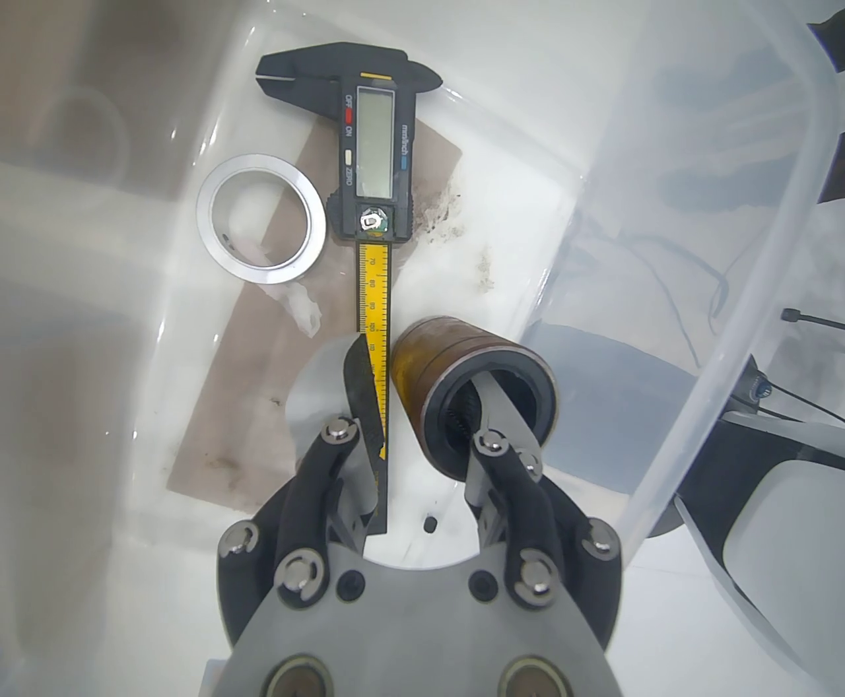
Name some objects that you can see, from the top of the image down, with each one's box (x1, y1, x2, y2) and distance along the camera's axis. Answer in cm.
1. clear plastic bin: [0, 0, 838, 697], 13.5 cm
2. black digital caliper: [256, 42, 442, 533], 11.8 cm
3. brown sandpaper sheet: [168, 119, 461, 534], 16.0 cm
4. silver metal ring: [197, 154, 326, 284], 13.1 cm
5. brown metal cylinder: [391, 316, 557, 481], 11.3 cm
6. small black screw: [337, 570, 366, 603], 6.2 cm
7. small black screw: [468, 570, 498, 603], 6.1 cm

